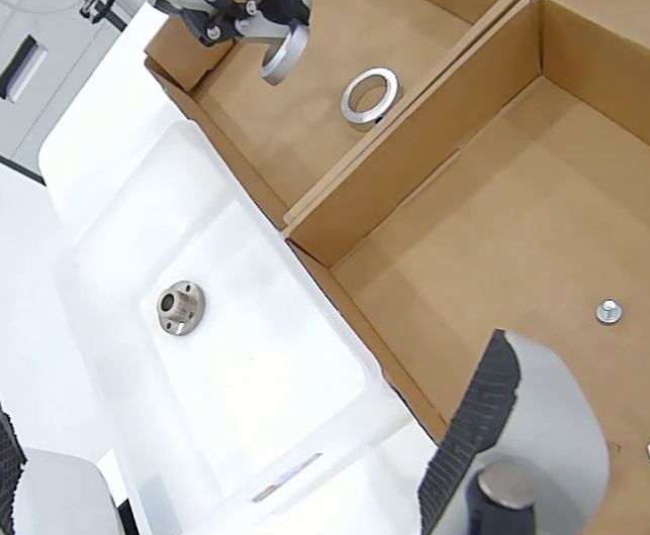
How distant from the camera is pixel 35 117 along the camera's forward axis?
3.099 ft

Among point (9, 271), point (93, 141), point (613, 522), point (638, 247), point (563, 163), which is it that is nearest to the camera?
point (613, 522)

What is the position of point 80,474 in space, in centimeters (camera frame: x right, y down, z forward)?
(-27.4, 22.7, 48.0)

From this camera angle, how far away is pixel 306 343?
1.288 ft

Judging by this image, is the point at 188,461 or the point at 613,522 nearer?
the point at 613,522

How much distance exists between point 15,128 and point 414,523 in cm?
102.7

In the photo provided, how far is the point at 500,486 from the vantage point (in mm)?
73

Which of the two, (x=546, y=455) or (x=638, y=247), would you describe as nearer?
(x=546, y=455)

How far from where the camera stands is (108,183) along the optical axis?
0.614m

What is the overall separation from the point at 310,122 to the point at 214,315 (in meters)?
0.199

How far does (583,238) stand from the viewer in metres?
0.329

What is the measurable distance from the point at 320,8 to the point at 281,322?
32.1cm

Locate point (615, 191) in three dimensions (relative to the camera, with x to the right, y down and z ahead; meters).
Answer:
(0.177, -0.046, 0.332)

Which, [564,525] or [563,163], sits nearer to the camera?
[564,525]

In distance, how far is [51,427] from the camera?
62.85 inches

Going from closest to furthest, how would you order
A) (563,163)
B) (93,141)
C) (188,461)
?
(563,163), (188,461), (93,141)

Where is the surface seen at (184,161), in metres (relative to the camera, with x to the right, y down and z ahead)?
(-0.130, -0.096, 0.443)

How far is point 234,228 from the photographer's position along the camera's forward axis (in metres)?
0.475

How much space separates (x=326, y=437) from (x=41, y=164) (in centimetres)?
67.6

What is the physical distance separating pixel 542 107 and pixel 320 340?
8.99 inches

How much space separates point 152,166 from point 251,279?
5.15 inches

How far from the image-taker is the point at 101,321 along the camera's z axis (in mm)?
443

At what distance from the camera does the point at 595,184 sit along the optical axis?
0.339 meters
